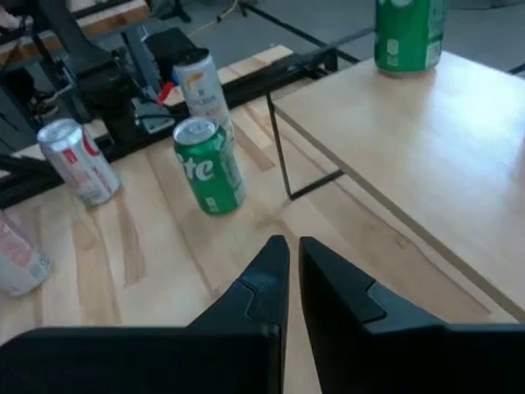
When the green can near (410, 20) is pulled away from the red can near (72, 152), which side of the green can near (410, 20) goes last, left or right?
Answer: left
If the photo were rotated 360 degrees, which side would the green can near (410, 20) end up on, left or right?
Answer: right
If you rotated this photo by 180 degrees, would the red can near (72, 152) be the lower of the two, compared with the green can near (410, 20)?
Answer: no
